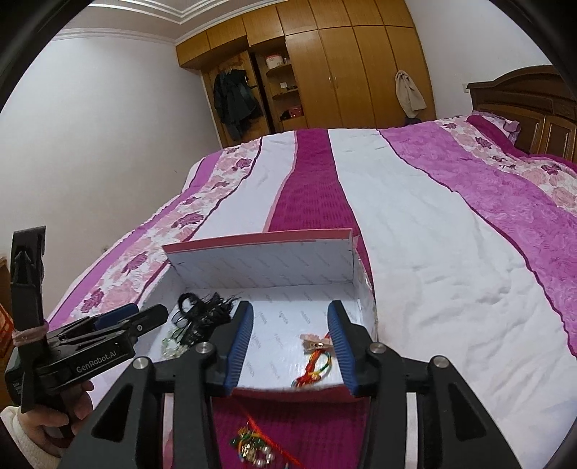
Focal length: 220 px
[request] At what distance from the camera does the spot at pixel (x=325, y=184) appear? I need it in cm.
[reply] 62.4 cm
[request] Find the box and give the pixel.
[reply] (x=260, y=260)
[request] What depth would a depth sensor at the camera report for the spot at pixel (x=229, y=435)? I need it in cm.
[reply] 14.2 cm
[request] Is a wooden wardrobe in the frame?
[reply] yes
